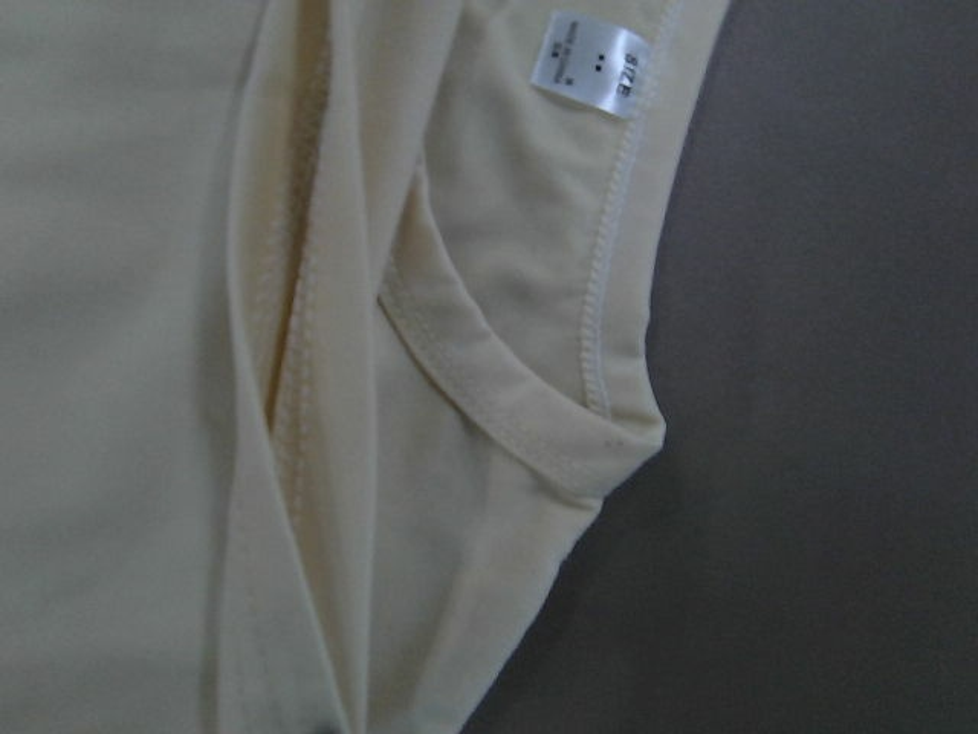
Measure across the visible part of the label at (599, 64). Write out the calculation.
Actual span ≈ 2.4 cm
Edge pixels: (543, 46), (640, 78)
Span in the image = √((640 − 543)² + (78 − 46)²) = 102 px
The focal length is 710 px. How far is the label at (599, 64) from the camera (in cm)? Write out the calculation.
Depth = focal length × actual span / span in the image = 710 × 2.4 / 102 = 16.7 cm
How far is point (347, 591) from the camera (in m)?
0.144
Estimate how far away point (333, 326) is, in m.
0.147
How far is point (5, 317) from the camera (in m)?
0.137
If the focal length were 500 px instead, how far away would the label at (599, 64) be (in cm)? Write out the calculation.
Depth = focal length × actual span / span in the image = 500 × 2.4 / 102 = 11.8 cm
